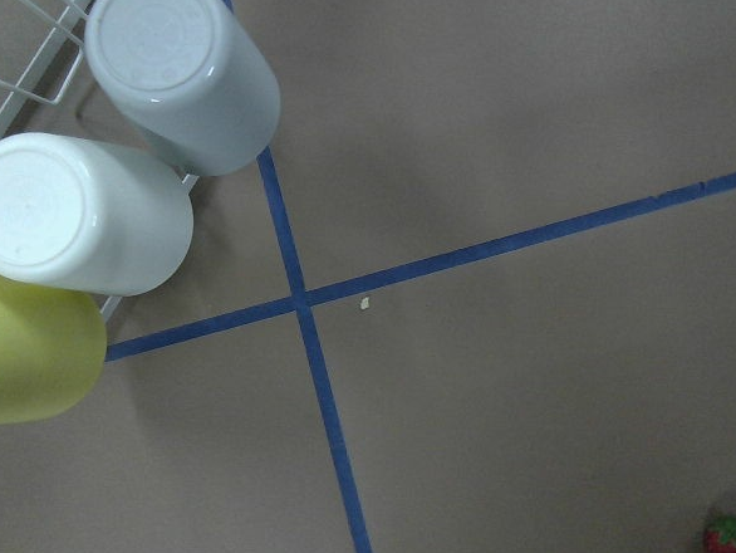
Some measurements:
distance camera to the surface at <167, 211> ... 10.7 in.
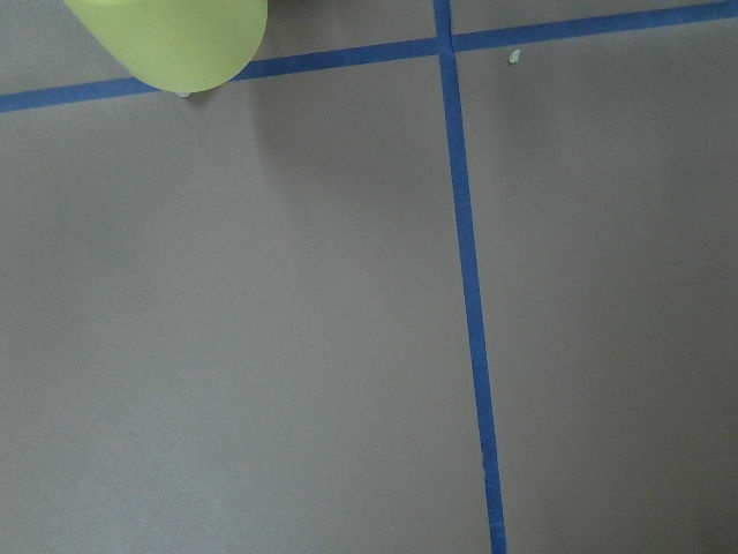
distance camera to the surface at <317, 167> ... 12.8 in.
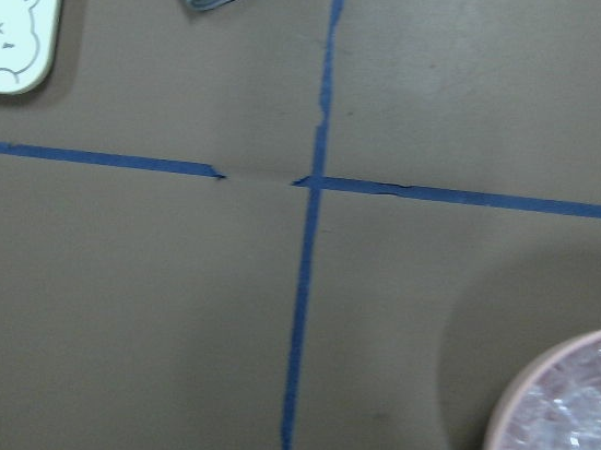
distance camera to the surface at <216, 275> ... 15.2 in.
